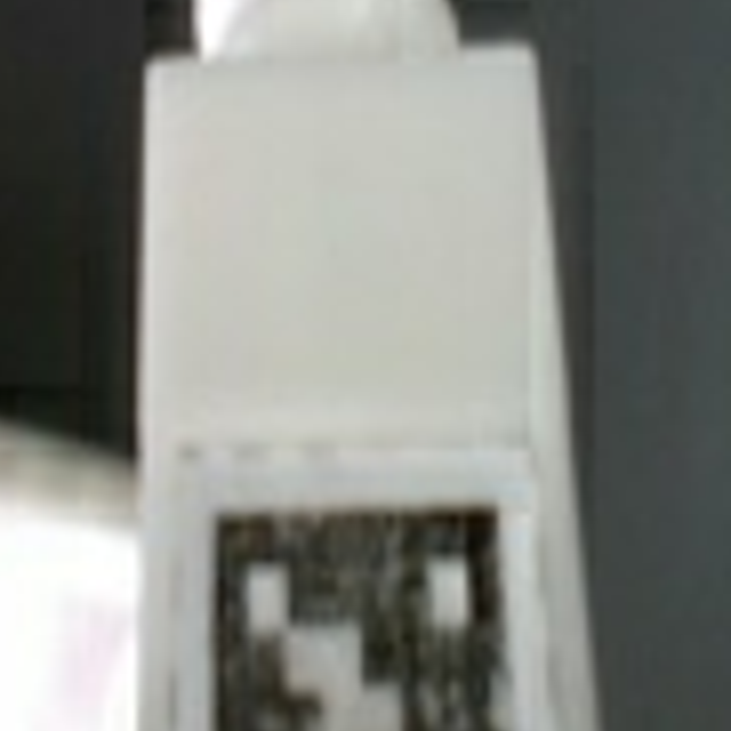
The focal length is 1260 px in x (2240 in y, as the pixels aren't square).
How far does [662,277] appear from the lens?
23.3 centimetres

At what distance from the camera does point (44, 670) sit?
0.219 meters

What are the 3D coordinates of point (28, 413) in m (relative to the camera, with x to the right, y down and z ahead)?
(-0.058, 0.005, 0.216)

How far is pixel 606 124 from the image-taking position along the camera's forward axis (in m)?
0.229

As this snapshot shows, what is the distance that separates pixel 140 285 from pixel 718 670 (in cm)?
11.4

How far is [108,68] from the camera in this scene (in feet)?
0.697

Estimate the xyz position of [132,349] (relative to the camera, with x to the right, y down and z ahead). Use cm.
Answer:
(-4.0, -0.2, 21.8)

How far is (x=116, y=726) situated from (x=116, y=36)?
68 mm

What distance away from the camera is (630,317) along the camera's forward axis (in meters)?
0.233

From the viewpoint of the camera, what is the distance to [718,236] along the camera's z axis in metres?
0.234

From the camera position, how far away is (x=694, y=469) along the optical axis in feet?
0.777

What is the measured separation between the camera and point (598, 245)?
0.756 ft

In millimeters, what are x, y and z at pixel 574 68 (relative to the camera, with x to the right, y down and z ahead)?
(37, -30, 227)

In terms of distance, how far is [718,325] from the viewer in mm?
235
